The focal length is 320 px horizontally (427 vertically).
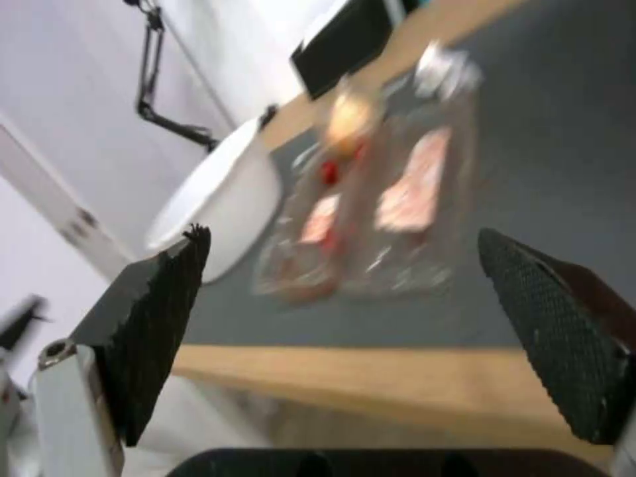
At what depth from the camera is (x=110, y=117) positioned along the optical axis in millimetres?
1118

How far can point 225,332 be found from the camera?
397mm

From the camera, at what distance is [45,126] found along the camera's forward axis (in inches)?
38.47

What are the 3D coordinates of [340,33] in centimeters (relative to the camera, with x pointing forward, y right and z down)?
(69.2, 4.5, -33.0)

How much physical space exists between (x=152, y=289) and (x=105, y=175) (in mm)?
1247

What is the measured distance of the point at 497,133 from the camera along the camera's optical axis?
298 mm

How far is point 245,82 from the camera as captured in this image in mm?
1014

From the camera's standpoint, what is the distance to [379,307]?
265mm

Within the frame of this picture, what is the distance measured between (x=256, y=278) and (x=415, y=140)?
23.5 cm

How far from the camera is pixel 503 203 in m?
0.248

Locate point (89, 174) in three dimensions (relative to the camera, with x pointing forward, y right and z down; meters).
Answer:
(1.067, -0.772, -0.158)

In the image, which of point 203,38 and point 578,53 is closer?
point 578,53

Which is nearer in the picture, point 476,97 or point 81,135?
point 476,97

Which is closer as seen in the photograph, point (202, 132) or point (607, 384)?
point (607, 384)

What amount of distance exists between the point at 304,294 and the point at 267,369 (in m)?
0.066

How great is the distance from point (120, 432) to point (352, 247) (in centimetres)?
25.8

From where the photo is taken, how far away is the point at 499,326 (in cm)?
19.5
